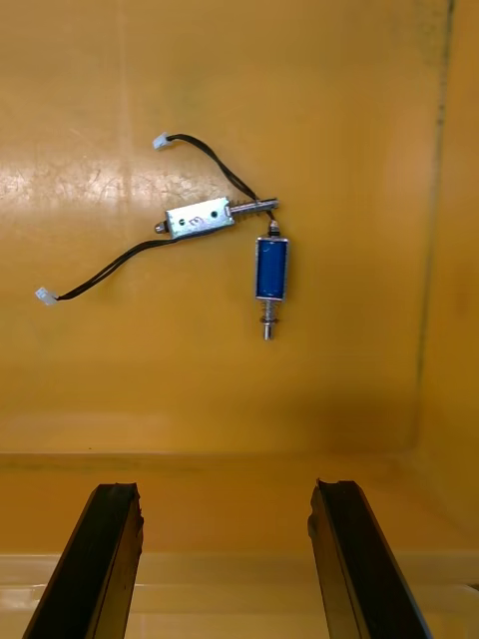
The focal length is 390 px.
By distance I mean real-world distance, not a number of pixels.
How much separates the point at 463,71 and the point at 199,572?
0.245 metres

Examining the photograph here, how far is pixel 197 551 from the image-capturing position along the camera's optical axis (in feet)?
0.515

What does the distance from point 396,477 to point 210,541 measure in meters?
0.102

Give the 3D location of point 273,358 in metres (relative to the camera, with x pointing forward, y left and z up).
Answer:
(0.208, -0.023, -0.026)

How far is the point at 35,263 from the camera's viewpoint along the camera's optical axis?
199 mm

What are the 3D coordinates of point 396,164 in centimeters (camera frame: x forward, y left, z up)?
(18.9, -8.1, 7.1)

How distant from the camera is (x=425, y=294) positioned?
201 mm

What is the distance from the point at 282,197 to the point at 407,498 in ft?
0.514

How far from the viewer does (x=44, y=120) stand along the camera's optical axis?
0.609 ft

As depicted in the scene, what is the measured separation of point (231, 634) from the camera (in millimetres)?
200

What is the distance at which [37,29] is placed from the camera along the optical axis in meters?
0.179

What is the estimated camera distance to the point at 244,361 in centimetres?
20.8

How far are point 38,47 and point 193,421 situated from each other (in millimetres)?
199

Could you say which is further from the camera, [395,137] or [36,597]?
[395,137]

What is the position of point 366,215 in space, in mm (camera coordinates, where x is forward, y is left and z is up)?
(194, -68, 47)

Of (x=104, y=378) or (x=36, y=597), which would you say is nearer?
(x=36, y=597)

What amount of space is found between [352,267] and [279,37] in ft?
0.371

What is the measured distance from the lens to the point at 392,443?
8.51 inches

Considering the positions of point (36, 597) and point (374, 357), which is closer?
point (36, 597)

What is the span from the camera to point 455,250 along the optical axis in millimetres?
181

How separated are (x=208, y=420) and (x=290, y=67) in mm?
181
